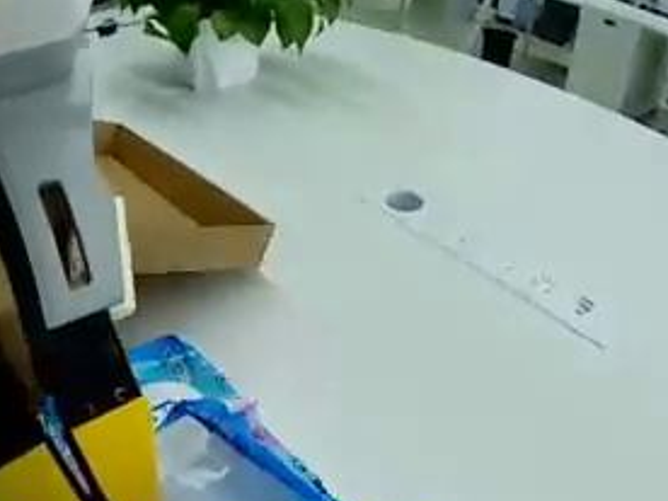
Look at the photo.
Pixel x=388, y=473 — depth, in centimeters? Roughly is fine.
28 centimeters from the camera.
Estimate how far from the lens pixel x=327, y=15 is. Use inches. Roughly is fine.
Looks like 30 inches.
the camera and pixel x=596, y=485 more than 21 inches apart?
No
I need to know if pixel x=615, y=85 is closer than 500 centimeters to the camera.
Yes
